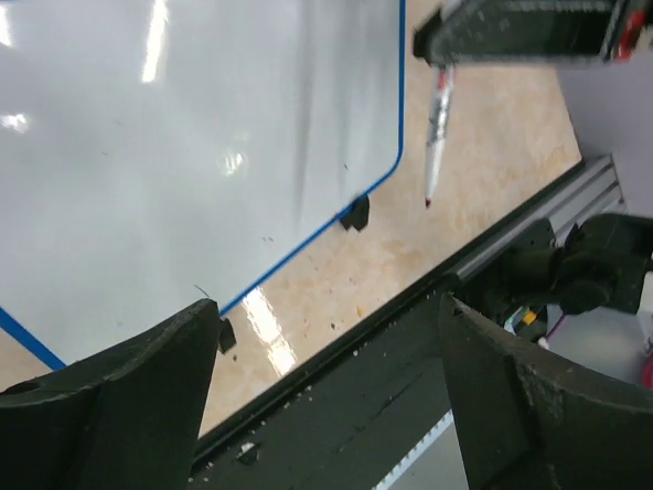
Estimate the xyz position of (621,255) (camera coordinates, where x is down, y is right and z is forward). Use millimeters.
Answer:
(9, 252, 366)

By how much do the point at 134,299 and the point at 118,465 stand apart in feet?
0.57

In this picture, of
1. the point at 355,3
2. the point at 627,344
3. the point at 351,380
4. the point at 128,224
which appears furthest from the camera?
the point at 627,344

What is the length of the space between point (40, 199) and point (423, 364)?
13.76 inches

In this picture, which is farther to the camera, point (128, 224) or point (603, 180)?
point (603, 180)

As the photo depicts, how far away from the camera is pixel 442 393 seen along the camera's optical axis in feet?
1.41

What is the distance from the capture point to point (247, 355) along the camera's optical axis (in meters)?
0.33

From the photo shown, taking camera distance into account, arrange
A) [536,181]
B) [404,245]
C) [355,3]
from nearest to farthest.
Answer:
[355,3]
[404,245]
[536,181]

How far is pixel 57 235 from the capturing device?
0.19 metres

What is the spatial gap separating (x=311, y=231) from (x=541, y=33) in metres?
0.19

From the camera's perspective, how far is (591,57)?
0.20 m

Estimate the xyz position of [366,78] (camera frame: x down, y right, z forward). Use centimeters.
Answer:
(-11.6, 2.8, 30.3)

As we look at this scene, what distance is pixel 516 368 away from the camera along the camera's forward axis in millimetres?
85

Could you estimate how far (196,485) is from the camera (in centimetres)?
30.0

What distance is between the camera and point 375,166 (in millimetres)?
361

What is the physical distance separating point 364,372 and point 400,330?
5.6cm

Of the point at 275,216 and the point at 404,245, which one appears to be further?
the point at 404,245

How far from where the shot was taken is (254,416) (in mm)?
329

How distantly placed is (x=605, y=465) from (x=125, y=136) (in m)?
0.20

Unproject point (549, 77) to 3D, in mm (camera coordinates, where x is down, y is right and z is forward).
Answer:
(-228, 305, 590)

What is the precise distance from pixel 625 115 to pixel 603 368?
36.3 cm

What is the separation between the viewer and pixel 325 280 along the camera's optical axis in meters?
0.37

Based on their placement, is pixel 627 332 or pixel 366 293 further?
pixel 627 332
